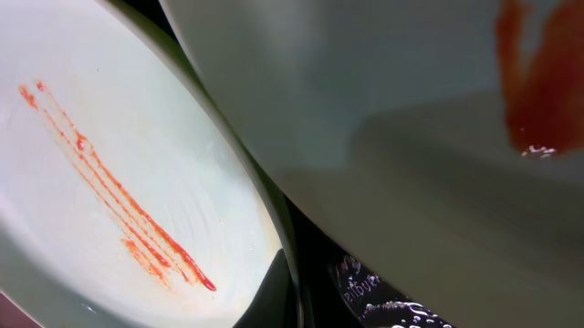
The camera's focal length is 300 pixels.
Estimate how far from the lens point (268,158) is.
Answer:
3.2 inches from the camera.
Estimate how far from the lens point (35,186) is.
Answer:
5.3 inches from the camera.
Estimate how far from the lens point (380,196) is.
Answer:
3.0 inches from the camera.
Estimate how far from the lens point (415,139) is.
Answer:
2.7 inches from the camera.
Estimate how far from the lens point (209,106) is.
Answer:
3.2 inches from the camera.
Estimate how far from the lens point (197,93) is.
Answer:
3.2 inches from the camera.
